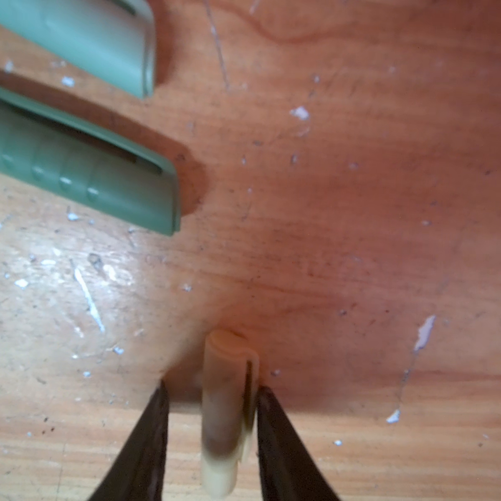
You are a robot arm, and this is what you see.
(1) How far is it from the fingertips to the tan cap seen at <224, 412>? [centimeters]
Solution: 0.9 cm
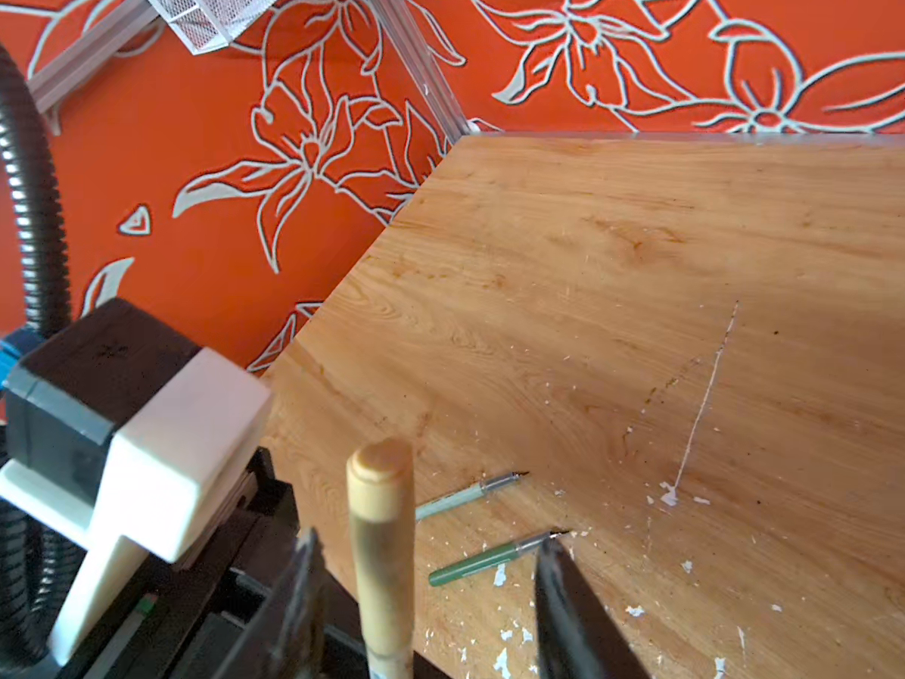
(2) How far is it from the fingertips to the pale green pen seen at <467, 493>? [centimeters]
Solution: 38.0 cm
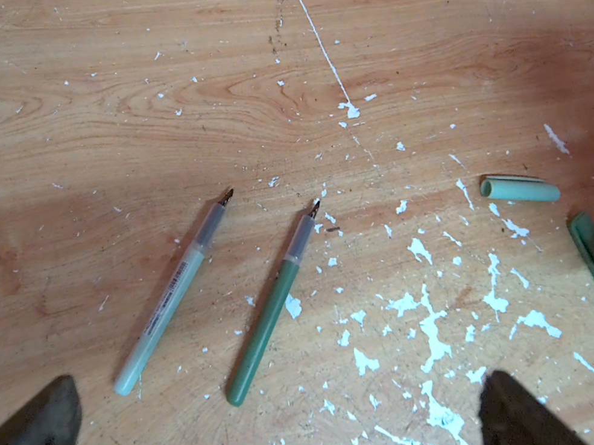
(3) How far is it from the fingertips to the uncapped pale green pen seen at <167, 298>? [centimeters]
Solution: 15.3 cm
